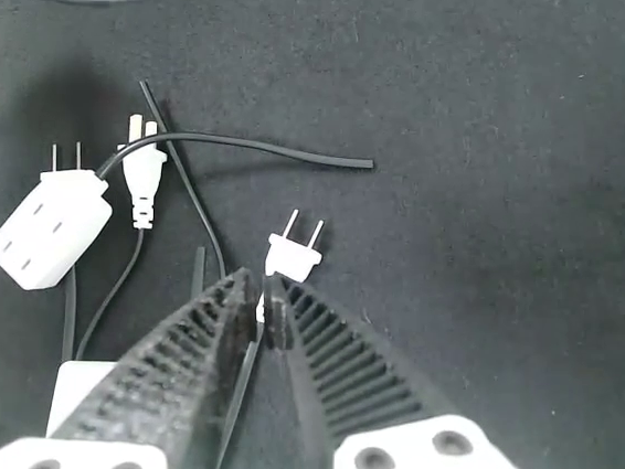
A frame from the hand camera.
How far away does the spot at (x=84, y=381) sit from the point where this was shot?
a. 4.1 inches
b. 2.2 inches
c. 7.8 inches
c. 7.8 inches
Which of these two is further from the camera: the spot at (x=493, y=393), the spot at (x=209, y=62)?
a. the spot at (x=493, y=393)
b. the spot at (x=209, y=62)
b. the spot at (x=209, y=62)
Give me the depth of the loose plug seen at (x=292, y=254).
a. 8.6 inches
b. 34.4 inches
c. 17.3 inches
a. 8.6 inches
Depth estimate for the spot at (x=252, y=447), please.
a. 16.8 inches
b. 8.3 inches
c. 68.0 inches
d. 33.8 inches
b. 8.3 inches
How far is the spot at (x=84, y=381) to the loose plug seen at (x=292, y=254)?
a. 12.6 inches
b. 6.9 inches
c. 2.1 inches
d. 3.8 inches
d. 3.8 inches
